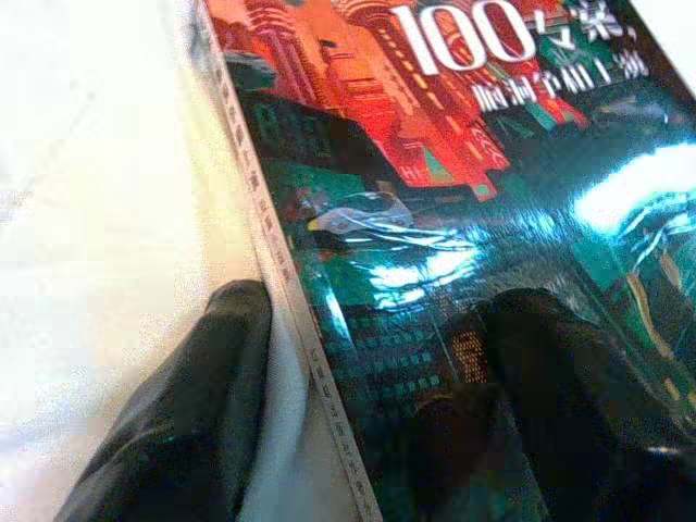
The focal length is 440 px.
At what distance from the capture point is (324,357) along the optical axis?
0.084 meters

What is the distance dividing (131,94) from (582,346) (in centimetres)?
11.3

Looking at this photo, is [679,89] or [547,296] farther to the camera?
[679,89]

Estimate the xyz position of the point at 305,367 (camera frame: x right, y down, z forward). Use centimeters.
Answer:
(-1.0, 2.2, 9.2)

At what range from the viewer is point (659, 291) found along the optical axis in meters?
0.110

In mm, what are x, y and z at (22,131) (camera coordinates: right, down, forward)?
(-75, -30, 100)

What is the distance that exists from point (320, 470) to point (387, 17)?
10.8 centimetres

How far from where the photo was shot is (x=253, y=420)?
8.2 cm

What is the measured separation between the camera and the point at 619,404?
59 millimetres

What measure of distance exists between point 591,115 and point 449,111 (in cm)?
4.3

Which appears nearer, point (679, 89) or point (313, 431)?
point (313, 431)

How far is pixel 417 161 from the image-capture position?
4.03 inches

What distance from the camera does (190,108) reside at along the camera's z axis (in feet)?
0.362

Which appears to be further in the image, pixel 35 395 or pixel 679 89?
pixel 679 89

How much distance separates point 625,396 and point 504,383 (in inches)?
1.22

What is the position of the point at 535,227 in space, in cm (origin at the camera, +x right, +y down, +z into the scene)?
(4.4, -0.8, 10.6)

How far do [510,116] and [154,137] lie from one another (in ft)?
0.293

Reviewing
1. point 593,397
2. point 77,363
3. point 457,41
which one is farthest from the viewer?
point 457,41

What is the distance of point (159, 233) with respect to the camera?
0.329 ft

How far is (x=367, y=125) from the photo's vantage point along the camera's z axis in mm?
101

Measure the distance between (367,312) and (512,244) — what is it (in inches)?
1.59

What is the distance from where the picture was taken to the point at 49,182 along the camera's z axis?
0.098 metres

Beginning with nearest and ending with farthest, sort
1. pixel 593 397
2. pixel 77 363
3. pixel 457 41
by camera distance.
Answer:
pixel 593 397
pixel 77 363
pixel 457 41
